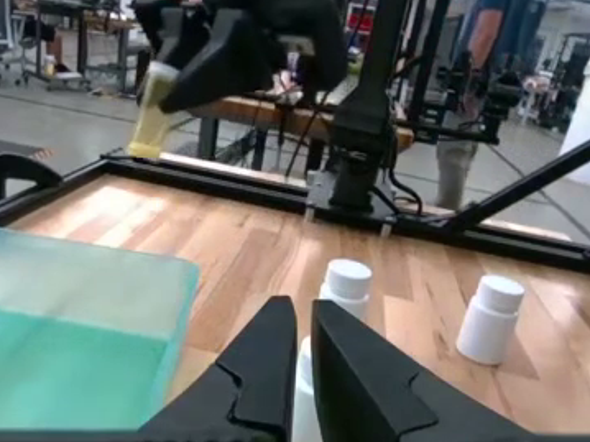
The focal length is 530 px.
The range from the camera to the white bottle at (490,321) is 0.455 metres.
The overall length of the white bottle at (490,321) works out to 0.079 metres.
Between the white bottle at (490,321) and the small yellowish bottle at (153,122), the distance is 0.323 metres.
